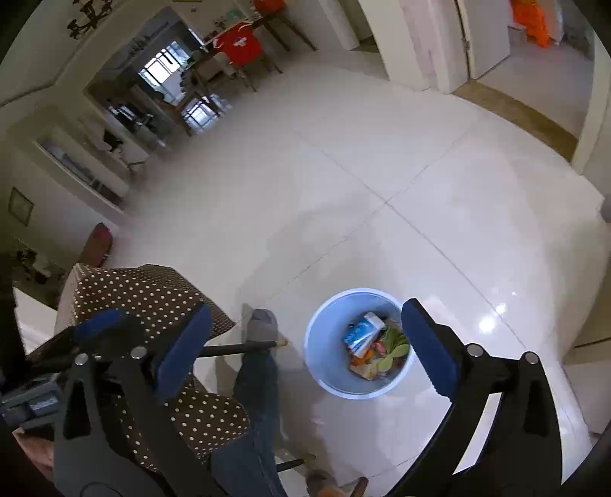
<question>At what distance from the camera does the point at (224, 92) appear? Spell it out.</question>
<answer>three hundred six centimetres</answer>
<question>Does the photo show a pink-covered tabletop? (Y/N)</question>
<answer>N</answer>
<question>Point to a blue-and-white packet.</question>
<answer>(363, 329)</answer>
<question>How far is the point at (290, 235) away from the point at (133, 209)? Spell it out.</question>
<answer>two hundred eighty-two centimetres</answer>
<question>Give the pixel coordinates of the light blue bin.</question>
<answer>(328, 344)</answer>
